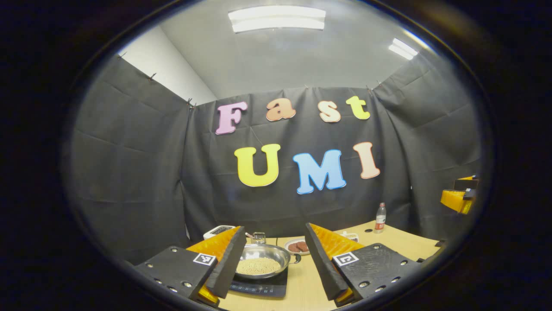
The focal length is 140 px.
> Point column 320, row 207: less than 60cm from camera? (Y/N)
N
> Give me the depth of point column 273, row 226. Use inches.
Approx. 35.3in
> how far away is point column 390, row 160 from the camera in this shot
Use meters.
Approx. 0.840m
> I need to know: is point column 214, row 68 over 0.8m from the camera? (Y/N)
Y
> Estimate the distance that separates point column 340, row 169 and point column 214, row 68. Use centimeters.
Approx. 251.6cm
